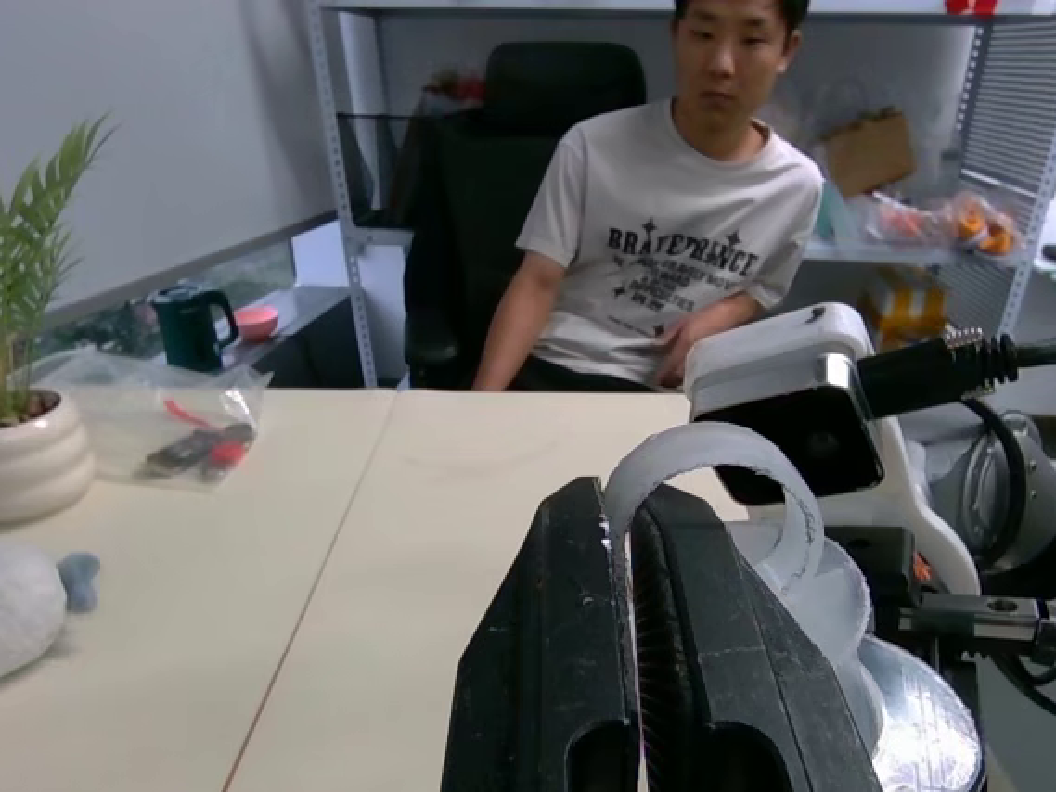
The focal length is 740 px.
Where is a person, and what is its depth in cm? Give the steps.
Pixel: (696, 203)
Opposite edges: (548, 166), (805, 247)
Span in pixels = sqrt((805 - 548)^2 + (247 - 166)^2) = 269 px
Real span: about 43.1 cm
Distance = focal length * real span / span in pixels = 740 * 43.1 / 269 = 118.6 cm
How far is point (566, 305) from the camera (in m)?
1.19
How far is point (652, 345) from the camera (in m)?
1.20
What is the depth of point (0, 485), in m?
0.49
